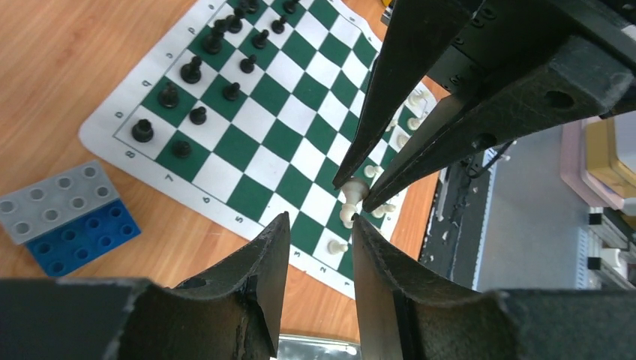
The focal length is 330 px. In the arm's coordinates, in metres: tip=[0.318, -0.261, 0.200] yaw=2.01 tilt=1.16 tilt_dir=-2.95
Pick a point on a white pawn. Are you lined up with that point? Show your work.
White pawn: pixel (354, 189)
Where the gripper would land if lowered vertically: (223, 236)
Error right in the picture: about 0.033 m
Error up in the picture: about 0.021 m
Picture right, in the arm's axes = (cos(yaw), sin(yaw)) = (cos(2.01), sin(2.01)) = (-0.425, 0.905)
Picture up, in the arm's axes = (-sin(yaw), cos(yaw)) = (-0.905, -0.425)
Move = error right * picture right + error up * picture up = 0.033 * (-0.425, 0.905) + 0.021 * (-0.905, -0.425) = (-0.033, 0.021) m
Target = tip + move = (0.318, -0.261) + (-0.033, 0.021) = (0.285, -0.240) m
Distance to move = sqrt((-0.033)^2 + 0.021^2) = 0.039 m
Lined up (within 0.02 m)? 0.039 >= 0.02, so no
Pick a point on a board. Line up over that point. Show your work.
Board: pixel (270, 142)
Where the gripper would land if lowered vertically: (223, 236)
Error right in the picture: about 0.042 m
Error up in the picture: about 0.101 m
Picture right, in the arm's axes = (cos(yaw), sin(yaw)) = (cos(2.01), sin(2.01)) = (-0.425, 0.905)
Picture up, in the arm's axes = (-sin(yaw), cos(yaw)) = (-0.905, -0.425)
Move = error right * picture right + error up * picture up = 0.042 * (-0.425, 0.905) + 0.101 * (-0.905, -0.425) = (-0.109, -0.005) m
Target = tip + move = (0.318, -0.261) + (-0.109, -0.005) = (0.209, -0.266) m
Distance to move = sqrt((-0.109)^2 + (-0.005)^2) = 0.109 m
Lined up before the move (within 0.02 m)? 0.109 >= 0.02, so no
